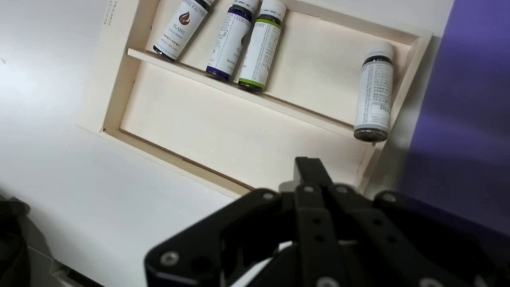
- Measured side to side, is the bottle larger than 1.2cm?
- yep
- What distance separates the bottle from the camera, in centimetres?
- 21.3cm
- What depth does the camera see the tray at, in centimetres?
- 29.6cm
